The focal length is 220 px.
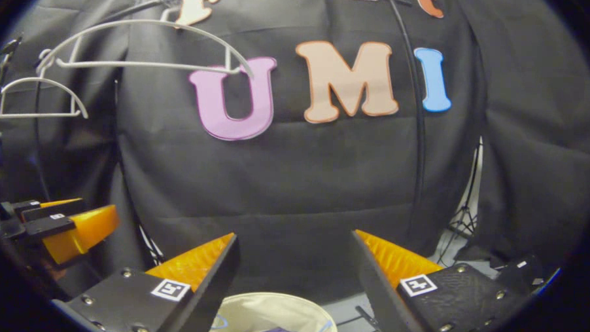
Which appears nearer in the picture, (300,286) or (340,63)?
(340,63)

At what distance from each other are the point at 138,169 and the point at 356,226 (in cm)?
83.7

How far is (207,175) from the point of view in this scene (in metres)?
0.672

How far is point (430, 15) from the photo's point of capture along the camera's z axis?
1.932 ft

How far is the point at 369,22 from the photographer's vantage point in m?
0.592

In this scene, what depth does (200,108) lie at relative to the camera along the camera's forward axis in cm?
63.6

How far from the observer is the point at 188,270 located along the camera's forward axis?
91mm

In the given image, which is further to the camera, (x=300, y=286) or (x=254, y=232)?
(x=300, y=286)

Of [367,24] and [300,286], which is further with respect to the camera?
[300,286]

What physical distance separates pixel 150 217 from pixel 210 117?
19.12 inches

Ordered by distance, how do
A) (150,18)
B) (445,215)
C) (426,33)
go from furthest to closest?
(445,215) → (426,33) → (150,18)

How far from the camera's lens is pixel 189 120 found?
63.3 cm

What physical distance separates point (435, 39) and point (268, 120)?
85.9 centimetres

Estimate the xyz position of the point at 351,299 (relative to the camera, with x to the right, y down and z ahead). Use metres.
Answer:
(0.306, 0.832, 0.894)

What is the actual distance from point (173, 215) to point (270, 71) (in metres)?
0.672

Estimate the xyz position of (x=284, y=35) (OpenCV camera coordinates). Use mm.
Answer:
(-35, -500, 580)

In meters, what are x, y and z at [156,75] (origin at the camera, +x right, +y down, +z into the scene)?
(-0.504, -0.358, 0.566)

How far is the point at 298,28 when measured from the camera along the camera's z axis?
0.579 meters

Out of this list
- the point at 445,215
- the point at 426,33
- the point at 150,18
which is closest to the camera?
the point at 150,18

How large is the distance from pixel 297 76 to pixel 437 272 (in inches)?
26.33

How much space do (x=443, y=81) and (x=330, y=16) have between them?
0.548m

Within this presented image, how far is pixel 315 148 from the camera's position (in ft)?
2.230

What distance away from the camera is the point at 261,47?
0.590 meters
